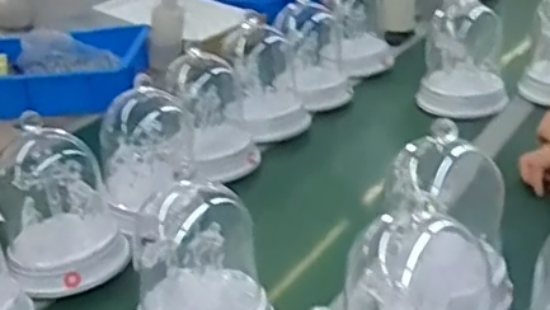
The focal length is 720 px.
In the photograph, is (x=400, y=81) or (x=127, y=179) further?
(x=400, y=81)

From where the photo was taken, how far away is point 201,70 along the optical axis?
111.1cm

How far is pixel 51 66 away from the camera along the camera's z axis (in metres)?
1.575

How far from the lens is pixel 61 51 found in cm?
156.9

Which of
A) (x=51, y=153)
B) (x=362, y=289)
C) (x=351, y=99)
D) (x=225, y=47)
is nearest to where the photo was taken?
(x=362, y=289)

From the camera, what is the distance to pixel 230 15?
1.636 metres

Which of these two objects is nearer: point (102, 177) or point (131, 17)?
point (102, 177)

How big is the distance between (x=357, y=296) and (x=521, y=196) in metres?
0.476

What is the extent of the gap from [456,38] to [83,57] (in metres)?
0.820

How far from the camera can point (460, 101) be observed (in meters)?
1.311

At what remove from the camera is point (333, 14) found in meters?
1.453

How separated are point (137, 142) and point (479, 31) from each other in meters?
0.658

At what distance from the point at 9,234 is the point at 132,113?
0.219m

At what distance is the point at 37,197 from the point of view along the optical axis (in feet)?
2.958

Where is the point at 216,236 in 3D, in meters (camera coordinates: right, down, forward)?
(-0.063, 0.088, 0.771)

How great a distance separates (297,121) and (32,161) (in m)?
0.484

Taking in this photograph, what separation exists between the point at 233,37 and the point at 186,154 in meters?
0.298

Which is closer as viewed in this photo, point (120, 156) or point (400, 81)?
point (120, 156)

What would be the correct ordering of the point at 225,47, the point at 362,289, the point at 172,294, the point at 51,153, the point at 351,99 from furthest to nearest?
the point at 351,99 > the point at 225,47 > the point at 51,153 > the point at 172,294 > the point at 362,289

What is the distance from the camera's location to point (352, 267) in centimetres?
64.3

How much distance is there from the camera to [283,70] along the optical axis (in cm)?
133.5

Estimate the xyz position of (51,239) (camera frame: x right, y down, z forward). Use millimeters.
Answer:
(-283, 107, 898)

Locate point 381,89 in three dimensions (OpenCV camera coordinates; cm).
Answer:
(21.1, -13.0, 143.7)
